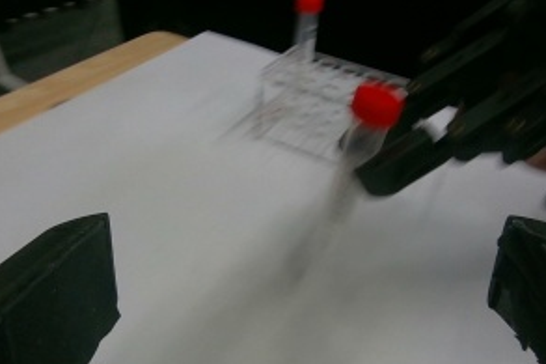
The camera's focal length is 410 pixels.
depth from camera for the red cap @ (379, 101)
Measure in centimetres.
Looks like 17 cm.
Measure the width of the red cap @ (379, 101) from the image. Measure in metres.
Roughly 0.02 m.
